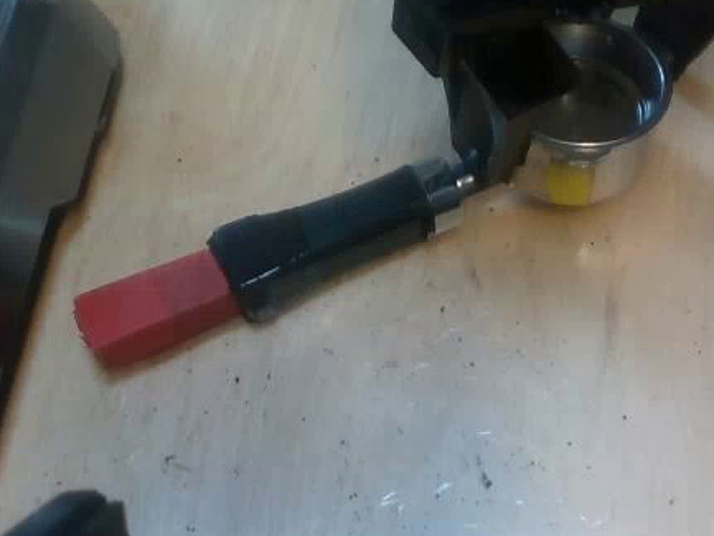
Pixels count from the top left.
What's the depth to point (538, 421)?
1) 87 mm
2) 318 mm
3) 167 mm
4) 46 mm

2)

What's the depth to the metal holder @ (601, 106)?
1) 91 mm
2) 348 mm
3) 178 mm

2)

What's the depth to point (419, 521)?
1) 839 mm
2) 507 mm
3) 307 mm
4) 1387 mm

3)

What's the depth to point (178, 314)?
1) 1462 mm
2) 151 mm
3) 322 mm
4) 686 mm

3)

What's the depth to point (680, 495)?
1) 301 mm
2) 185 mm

1)

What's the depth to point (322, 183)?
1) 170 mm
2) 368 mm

2)

